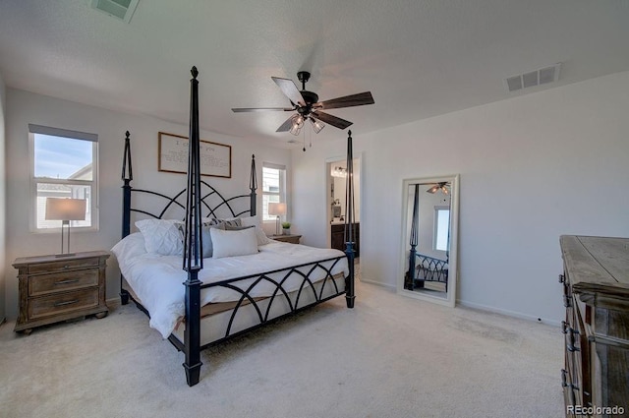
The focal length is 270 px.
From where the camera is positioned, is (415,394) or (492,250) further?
(492,250)

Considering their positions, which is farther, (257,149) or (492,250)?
(257,149)

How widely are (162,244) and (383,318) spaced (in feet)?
8.85

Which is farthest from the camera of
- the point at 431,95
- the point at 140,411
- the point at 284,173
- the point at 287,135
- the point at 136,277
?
the point at 284,173

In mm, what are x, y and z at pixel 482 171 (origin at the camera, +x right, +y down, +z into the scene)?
(2135, -476, 3387)

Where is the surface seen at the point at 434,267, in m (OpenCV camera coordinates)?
(1.70, 0.82, 3.75)

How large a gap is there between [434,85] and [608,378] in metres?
2.80

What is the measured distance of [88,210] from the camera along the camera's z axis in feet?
11.2

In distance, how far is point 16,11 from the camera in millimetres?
1754

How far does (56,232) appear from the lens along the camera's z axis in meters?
3.17

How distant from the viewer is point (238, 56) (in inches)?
89.4

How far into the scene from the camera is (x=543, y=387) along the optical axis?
74.4 inches

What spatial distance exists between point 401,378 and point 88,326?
3139 millimetres

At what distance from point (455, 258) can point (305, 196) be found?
3.04m

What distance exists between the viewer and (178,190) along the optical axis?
13.5 ft

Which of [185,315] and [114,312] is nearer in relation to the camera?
[185,315]

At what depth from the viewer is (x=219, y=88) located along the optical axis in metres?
2.85

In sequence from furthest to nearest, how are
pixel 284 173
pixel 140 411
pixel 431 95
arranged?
pixel 284 173 > pixel 431 95 > pixel 140 411

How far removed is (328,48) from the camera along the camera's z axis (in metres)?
2.14

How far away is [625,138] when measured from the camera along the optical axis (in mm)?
2539

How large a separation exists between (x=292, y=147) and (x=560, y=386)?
498 centimetres

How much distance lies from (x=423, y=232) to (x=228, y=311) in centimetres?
289

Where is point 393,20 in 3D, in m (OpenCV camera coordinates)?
(0.55, -1.30, 1.83)
